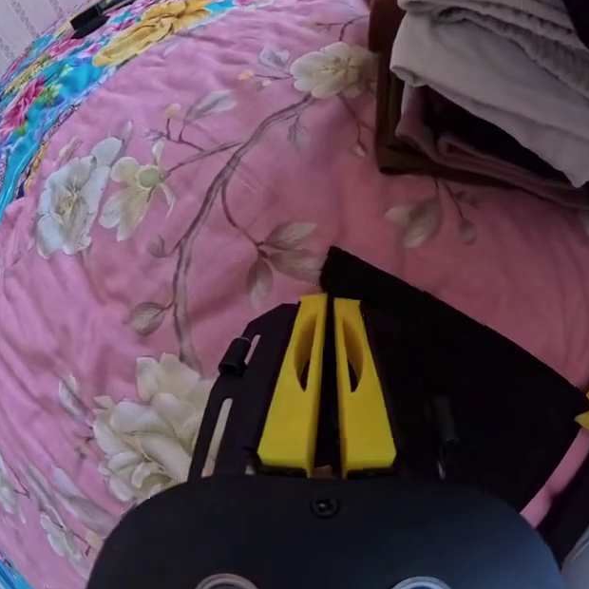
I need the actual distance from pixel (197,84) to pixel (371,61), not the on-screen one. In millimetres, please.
193 millimetres
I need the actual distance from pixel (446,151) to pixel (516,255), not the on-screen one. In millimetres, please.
110 millimetres
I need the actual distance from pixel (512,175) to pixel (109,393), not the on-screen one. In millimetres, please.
416 millimetres
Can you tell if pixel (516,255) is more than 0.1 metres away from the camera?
Yes
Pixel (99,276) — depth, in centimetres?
21.2 centimetres
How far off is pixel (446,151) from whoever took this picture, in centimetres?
18.1 centimetres
